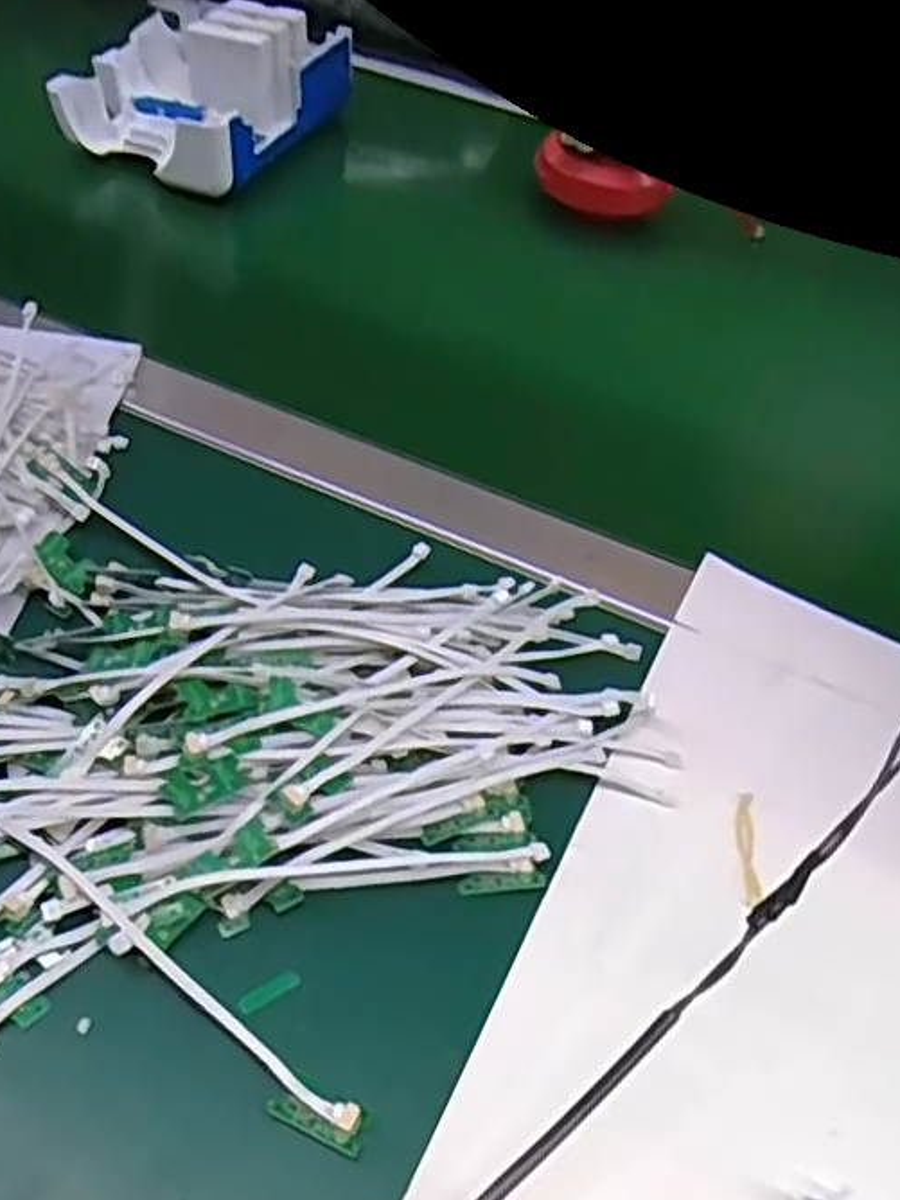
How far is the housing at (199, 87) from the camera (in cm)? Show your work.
Edge pixels: (90, 154), (306, 16)
Physical size ≈ 17.2 cm
Apparent size = sqrt((306 - 90)^2 + (154 - 16)^2) = 256 px
Focal length ≈ 1020 px
Distance from the camera = focal length * physical size / apparent size = 1020 * 17.2 / 256 = 68.5 cm
